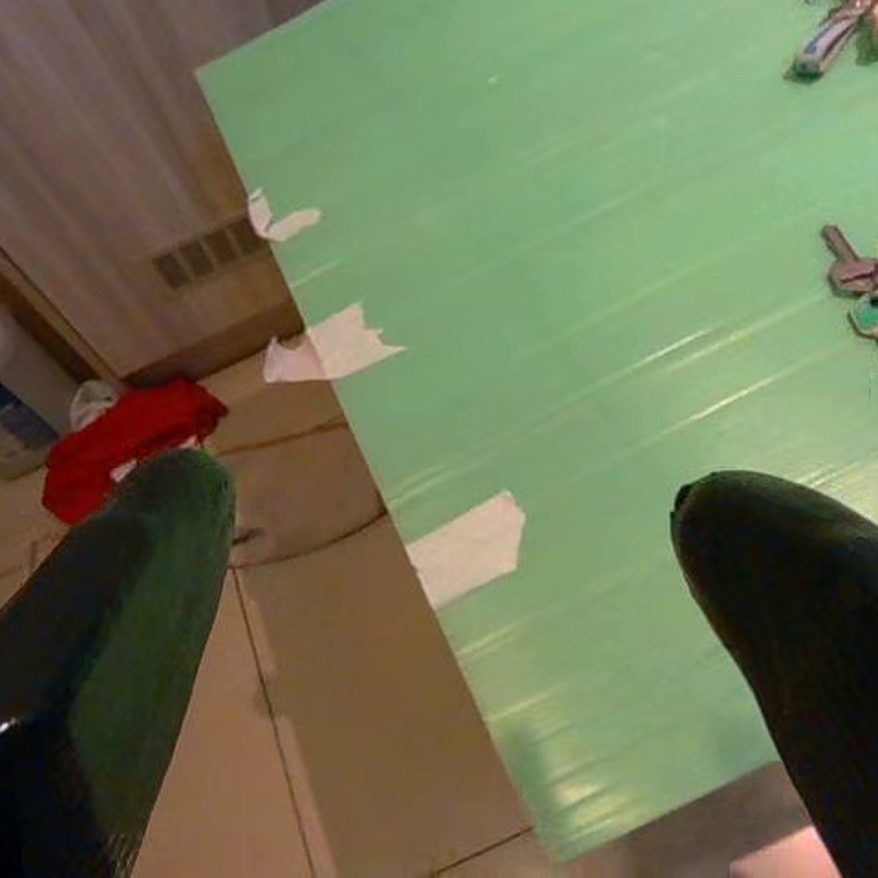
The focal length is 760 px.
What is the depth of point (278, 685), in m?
0.835
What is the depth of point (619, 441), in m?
0.308
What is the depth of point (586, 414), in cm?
31.9
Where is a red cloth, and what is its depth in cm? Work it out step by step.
Position in the image: (152, 421)
Edges: (42, 499), (202, 390)
Span in pixels = √((202 − 42)² + (499 − 390)²) = 194 px
True span ≈ 25.1 cm
Depth = focal length × true span ÷ span in pixels = 760 × 25.1 ÷ 194 = 98.3 cm
